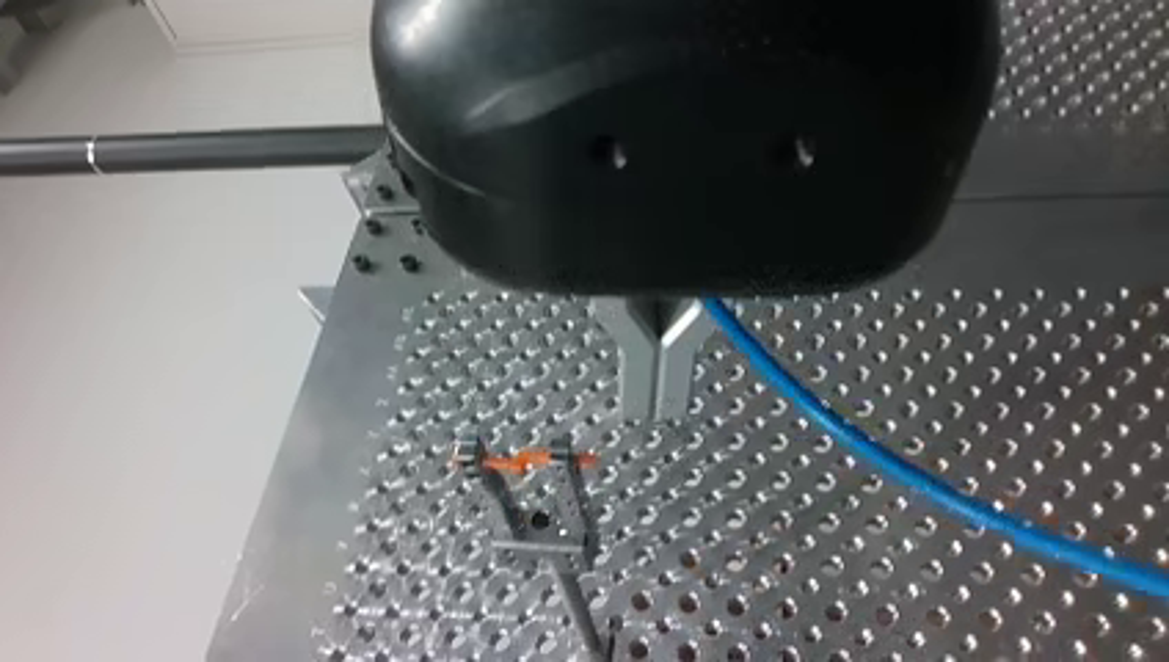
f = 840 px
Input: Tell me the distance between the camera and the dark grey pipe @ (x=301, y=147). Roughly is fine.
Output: 626 mm.
